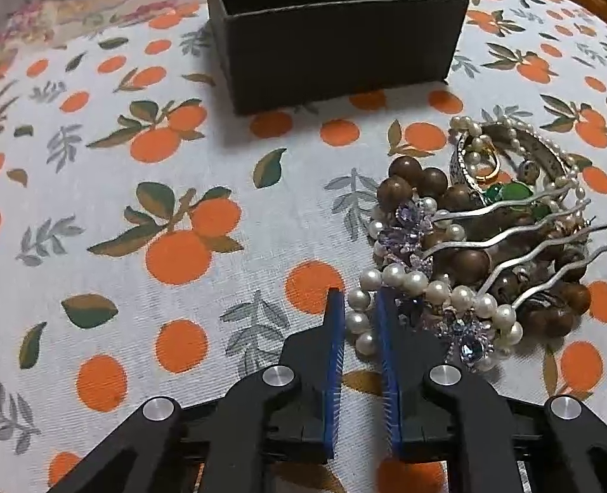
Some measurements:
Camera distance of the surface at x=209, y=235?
153 mm from the camera.
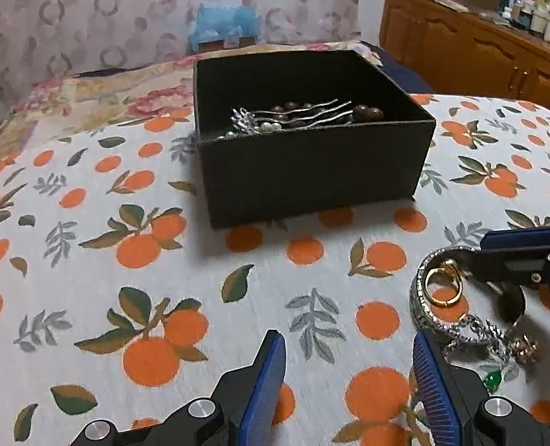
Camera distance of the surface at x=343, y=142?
178 mm from the camera.
